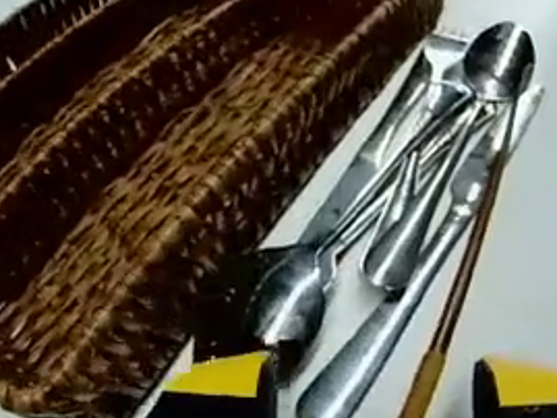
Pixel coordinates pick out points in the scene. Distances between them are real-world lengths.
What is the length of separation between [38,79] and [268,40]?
0.15m

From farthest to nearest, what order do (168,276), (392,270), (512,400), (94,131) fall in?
1. (94,131)
2. (392,270)
3. (168,276)
4. (512,400)

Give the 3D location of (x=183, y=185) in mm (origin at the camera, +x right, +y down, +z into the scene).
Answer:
(-46, -10, 207)

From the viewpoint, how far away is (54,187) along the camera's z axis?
18.5 cm

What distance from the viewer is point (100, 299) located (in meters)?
0.18

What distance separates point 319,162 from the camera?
21.0 centimetres

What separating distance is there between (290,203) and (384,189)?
43mm

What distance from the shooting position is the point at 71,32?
23.6 cm

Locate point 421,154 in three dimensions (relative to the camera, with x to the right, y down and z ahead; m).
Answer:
(0.070, -0.026, 0.205)

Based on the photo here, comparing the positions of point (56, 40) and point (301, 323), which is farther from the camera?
point (56, 40)

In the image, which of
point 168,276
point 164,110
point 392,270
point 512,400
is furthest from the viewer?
point 164,110

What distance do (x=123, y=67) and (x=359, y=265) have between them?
8.01 inches

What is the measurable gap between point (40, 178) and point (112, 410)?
0.330ft

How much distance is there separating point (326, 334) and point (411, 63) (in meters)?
0.17

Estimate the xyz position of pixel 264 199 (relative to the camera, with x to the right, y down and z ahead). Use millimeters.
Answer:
(-6, -4, 178)

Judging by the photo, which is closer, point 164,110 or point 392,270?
point 392,270

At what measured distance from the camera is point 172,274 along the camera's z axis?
0.477 feet

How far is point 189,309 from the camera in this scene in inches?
6.40

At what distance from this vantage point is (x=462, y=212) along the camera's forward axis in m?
0.18

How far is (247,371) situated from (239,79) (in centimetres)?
18.3

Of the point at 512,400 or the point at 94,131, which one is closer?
the point at 512,400

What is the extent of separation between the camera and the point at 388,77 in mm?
239

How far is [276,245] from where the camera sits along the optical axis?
0.622 feet
